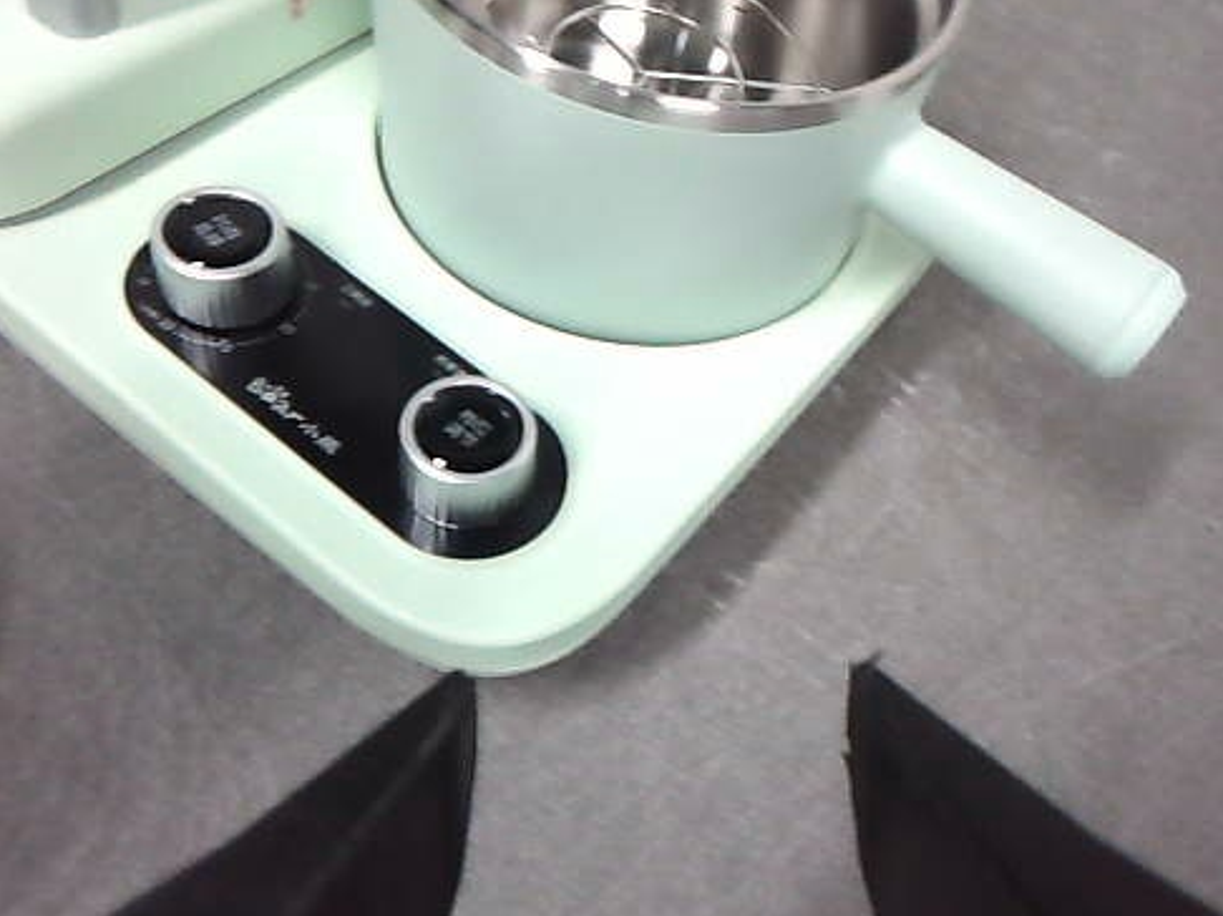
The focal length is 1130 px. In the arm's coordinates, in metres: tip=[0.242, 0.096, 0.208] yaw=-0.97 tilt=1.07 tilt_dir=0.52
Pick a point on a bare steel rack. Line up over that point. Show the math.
Bare steel rack: at (635, 39)
Where the gripper would land: below the image
Gap right in the image: about 0.002 m
Gap up in the image: about 0.265 m
Image right, in the arm's axes = (cos(yaw), sin(yaw)) = (cos(-0.97), sin(-0.97)) = (0.565, -0.825)
Image up, in the arm's axes = (-sin(yaw), cos(yaw)) = (0.825, 0.565)
Move = gap right * image right + gap up * image up = 0.002 * (0.565, -0.825) + 0.265 * (0.825, 0.565) = (0.220, 0.148) m
New position = tip + move = (0.242, 0.096) + (0.220, 0.148) = (0.462, 0.244) m
Length of the move = sqrt(0.220^2 + 0.148^2) = 0.265 m
Lined up to begin with (within 0.02 m)? 0.265 >= 0.02, so no
